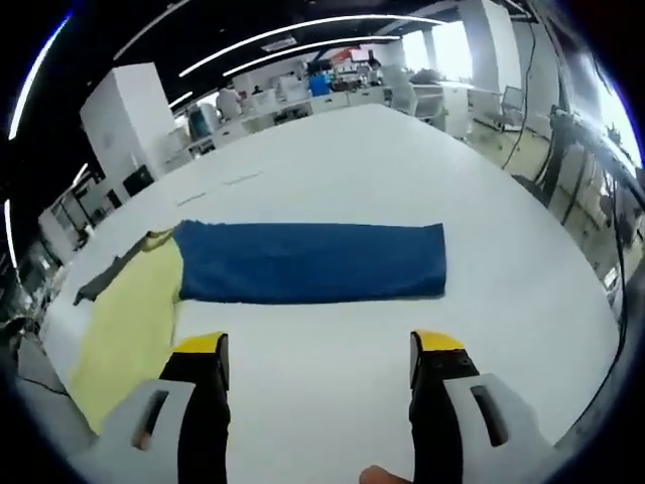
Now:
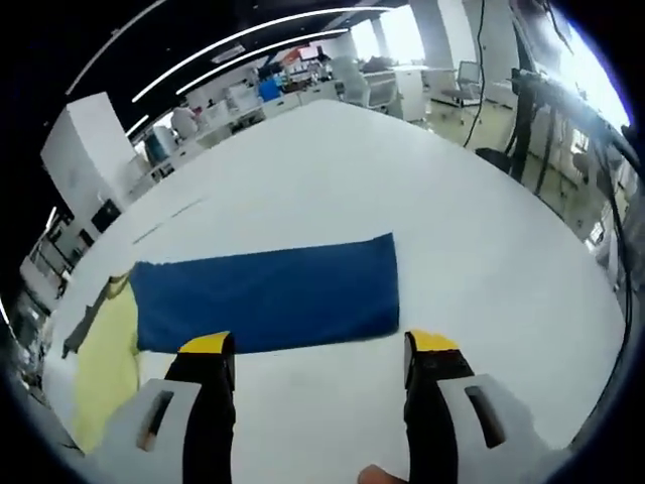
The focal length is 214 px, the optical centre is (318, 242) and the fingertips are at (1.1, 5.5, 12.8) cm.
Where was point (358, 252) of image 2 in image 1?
[409, 234]
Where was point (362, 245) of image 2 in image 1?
[413, 229]
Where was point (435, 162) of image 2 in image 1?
[477, 178]
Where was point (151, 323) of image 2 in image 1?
[199, 274]
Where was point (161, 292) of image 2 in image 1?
[213, 248]
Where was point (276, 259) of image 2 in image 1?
[331, 231]
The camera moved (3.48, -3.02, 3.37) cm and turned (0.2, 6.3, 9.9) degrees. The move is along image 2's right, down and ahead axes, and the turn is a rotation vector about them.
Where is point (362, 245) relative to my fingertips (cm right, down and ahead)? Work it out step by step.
Same point in image 1: (413, 229)
Lens distortion: too large to triangulate
Depth by eye ≈ 18.6 cm
Right of the camera = (x - centre x) · depth / focal length = (362 - 318) · 18.6 / 214 = 3.8 cm
Down from the camera = (y - centre y) · depth / focal length = (245 - 242) · 18.6 / 214 = 0.3 cm
From the fingertips = (right, down, depth) - fingertips = (3.8, 0.3, 18.6) - (1.1, 5.5, 12.8) = (2.7, -5.2, 5.8) cm
If I closed now, would that point be between the fingertips? no
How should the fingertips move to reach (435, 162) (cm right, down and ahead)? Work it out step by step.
Same point in image 1: (477, 178)
Lens distortion: too large to triangulate
Depth by eye ≈ 24.0 cm
Right of the camera ≈ 15.7 cm
Down from the camera ≈ -10.7 cm
From the fingertips = (right, down, depth) - fingertips = (15.7, -10.7, 24.0) - (1.1, 5.5, 12.8) = (14.6, -16.2, 11.2) cm
If I closed now, would that point be between the fingertips? no
